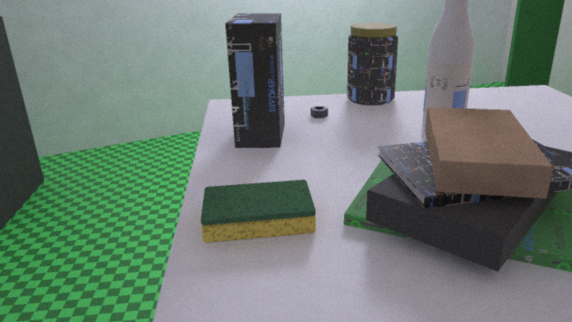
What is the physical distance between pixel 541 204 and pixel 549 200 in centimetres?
3.3

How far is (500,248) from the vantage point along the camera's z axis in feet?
1.208

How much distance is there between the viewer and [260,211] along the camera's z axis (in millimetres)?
455

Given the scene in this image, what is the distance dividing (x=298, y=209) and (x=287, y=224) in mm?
17

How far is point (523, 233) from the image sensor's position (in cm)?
41.3

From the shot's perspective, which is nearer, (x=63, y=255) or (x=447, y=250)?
(x=447, y=250)

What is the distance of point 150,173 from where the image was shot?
267.3 centimetres

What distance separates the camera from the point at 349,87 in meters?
0.845

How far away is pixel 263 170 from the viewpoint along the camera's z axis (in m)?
0.599

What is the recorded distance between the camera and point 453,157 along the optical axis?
1.325 ft

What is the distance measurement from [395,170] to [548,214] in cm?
15.5

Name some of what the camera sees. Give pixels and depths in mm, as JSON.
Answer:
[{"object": "box", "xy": [484, 153], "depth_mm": 409}, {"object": "sponge", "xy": [257, 211], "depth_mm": 455}, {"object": "jar", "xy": [372, 63], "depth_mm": 798}, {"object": "bottle", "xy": [451, 48], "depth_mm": 605}]

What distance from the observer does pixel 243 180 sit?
576 millimetres

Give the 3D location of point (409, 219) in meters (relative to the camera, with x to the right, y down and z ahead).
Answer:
(0.110, 0.053, 0.421)

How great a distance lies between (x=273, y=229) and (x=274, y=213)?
0.017 meters

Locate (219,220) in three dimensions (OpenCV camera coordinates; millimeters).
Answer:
(-61, 55, 445)

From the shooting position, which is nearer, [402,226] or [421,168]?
[402,226]

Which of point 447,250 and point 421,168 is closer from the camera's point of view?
point 447,250
